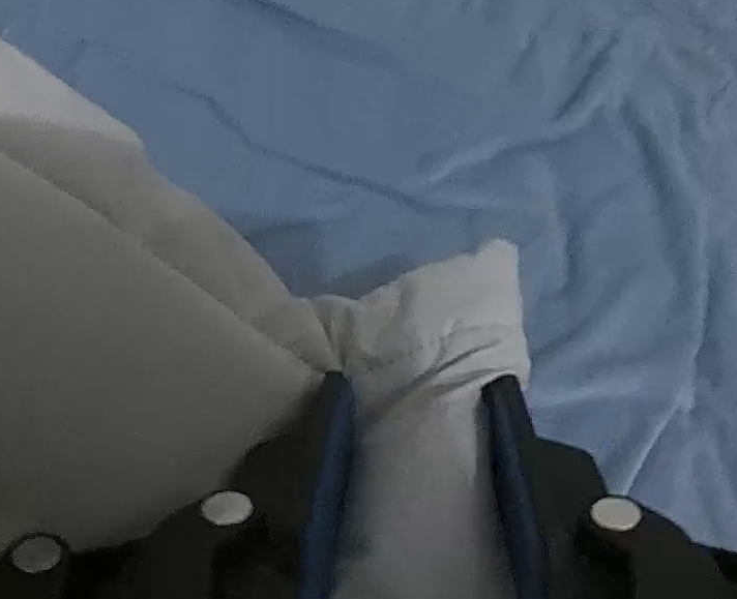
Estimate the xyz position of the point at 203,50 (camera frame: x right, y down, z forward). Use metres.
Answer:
(-0.092, -0.134, 0.327)

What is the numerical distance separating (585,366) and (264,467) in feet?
0.628

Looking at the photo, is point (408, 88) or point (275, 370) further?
point (408, 88)

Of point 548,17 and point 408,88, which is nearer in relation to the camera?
point 408,88

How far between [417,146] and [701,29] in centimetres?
43.4

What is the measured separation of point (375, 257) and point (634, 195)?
16.6 centimetres

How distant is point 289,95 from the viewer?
31.8 cm

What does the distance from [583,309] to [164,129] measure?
20.8cm

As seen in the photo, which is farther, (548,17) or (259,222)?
(548,17)

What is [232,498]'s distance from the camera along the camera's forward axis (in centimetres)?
8.8

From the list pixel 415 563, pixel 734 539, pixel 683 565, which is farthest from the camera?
pixel 734 539

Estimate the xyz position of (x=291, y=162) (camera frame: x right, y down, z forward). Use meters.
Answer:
(-0.036, -0.062, 0.290)

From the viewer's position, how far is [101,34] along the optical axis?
12.37 inches

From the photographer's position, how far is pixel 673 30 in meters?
0.523

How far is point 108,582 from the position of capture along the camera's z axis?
77 mm

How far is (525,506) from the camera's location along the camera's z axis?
0.091 meters

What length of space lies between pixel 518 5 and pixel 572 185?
0.217m

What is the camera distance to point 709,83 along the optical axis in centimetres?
47.1

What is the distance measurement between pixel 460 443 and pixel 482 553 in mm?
23

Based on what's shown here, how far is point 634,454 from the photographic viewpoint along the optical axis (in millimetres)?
234

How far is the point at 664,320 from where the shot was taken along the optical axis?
282 mm

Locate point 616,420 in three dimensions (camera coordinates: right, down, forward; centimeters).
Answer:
(9.8, 5.0, 24.3)

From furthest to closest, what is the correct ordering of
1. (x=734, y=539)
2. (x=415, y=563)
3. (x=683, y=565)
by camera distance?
1. (x=734, y=539)
2. (x=415, y=563)
3. (x=683, y=565)
